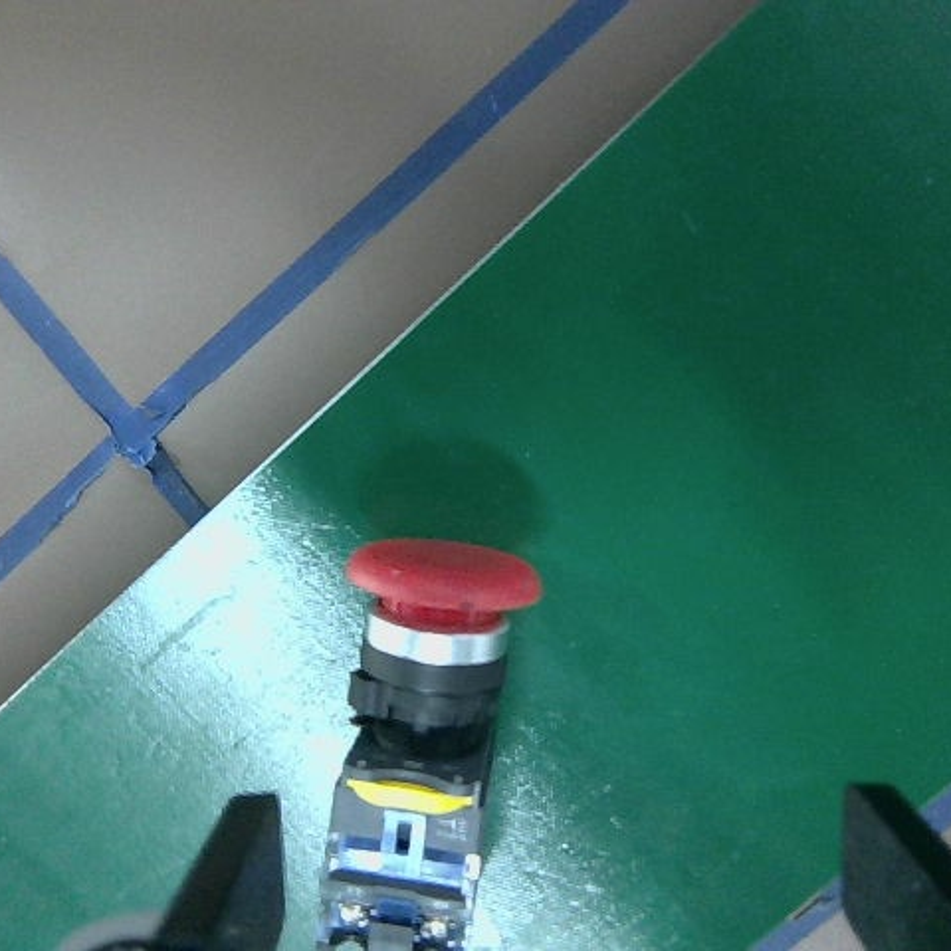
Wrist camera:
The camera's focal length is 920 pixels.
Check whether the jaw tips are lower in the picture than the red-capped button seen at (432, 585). yes
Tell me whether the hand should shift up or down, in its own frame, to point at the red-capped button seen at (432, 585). up
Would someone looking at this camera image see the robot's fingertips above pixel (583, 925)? yes
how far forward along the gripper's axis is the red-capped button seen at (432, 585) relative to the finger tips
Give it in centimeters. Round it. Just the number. 3
